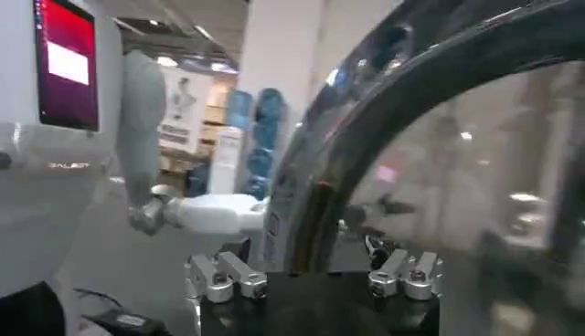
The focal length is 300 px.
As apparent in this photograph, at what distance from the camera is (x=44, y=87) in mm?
314

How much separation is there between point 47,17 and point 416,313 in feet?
1.399

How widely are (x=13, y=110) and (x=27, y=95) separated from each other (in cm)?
2.0

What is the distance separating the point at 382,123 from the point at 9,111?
1.154ft

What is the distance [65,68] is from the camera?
1.106 feet

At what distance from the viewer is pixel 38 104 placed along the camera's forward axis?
0.310m

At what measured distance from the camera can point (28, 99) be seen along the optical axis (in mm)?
301

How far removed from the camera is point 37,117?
1.009 ft

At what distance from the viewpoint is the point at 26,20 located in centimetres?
29.6

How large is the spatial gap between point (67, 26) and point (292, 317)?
15.78 inches

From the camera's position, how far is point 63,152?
0.345 metres

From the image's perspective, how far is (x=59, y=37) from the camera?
1.079 ft

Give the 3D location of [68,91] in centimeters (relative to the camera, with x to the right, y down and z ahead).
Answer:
(-26.1, -9.4, 34.2)

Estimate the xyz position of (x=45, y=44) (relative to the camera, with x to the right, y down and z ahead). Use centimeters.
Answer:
(-26.2, -13.5, 31.2)

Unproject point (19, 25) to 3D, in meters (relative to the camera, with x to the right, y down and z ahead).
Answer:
(-0.268, -0.144, 0.291)

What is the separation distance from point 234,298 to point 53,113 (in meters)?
0.326

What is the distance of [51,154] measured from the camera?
0.330 metres

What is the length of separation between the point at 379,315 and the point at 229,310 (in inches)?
2.52
